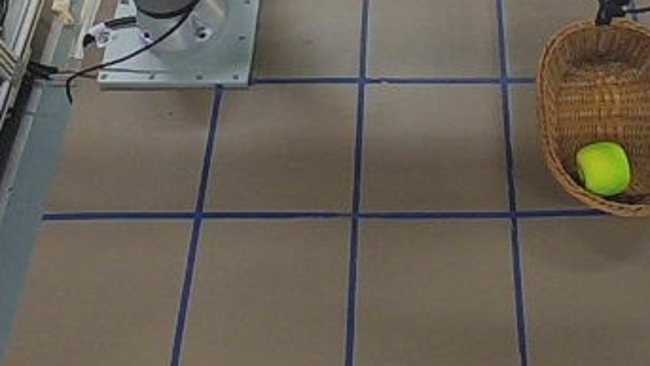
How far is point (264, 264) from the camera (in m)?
1.030
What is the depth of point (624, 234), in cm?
104.7
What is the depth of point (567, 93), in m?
1.148
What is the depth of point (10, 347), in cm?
96.7
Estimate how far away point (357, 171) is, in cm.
110.0
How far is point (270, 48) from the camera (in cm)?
122.0
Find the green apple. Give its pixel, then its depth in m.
(603, 167), 1.000 m
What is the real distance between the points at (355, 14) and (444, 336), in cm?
58.5
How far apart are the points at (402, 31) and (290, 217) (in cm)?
38.4
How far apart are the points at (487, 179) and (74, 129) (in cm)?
67.7
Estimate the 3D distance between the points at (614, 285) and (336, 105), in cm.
51.9
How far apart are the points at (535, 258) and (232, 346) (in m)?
0.447
